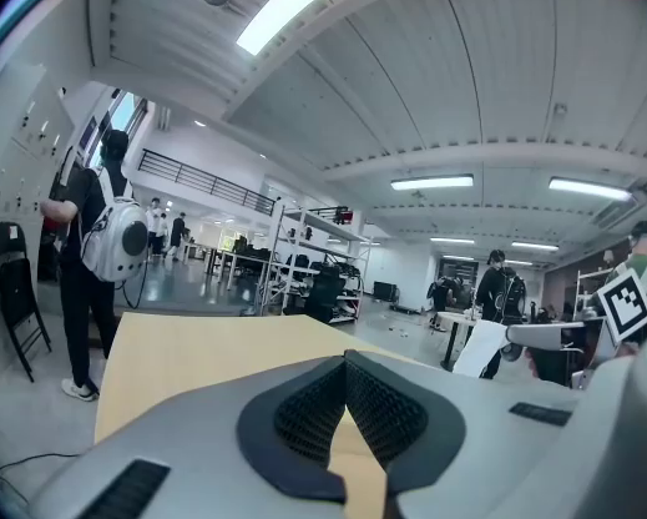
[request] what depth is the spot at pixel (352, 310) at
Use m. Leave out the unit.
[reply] 3.78
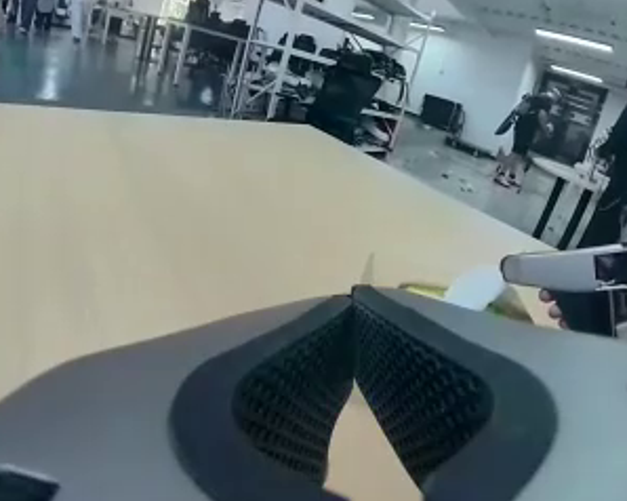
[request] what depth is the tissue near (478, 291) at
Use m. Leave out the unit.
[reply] 0.27
